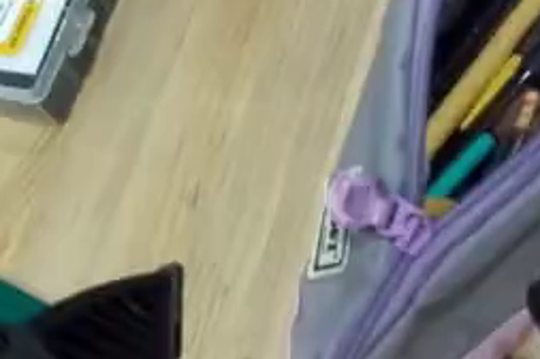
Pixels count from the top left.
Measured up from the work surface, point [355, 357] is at 2.1 inches.
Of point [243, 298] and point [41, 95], point [243, 298] is lower.
